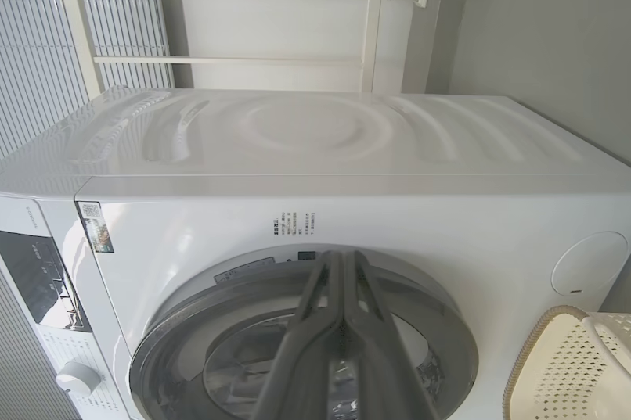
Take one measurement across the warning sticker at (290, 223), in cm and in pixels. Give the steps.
Physical size: about 5.0 cm
Edges: (272, 223), (315, 223)
Size in pixels = 315 - 272 = 43 px
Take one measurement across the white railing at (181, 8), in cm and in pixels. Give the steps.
Physical size: about 92.7 cm
Edges: (65, 8), (380, 8)
Size in pixels = 380 - 65 = 315 px
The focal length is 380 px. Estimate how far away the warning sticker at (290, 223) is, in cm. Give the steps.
Distance = focal length * physical size / size in pixels = 380 * 5.0 / 43 = 44.2 cm
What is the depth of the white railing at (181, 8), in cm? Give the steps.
Distance = focal length * physical size / size in pixels = 380 * 92.7 / 315 = 111.8 cm
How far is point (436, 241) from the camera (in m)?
0.48
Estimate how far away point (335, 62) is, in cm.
132.1
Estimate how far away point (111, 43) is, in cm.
125.2
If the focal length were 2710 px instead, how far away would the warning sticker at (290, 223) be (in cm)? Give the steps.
Distance = focal length * physical size / size in pixels = 2710 * 5.0 / 43 = 315.1 cm
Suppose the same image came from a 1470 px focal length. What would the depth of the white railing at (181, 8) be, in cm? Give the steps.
Distance = focal length * physical size / size in pixels = 1470 * 92.7 / 315 = 432.6 cm
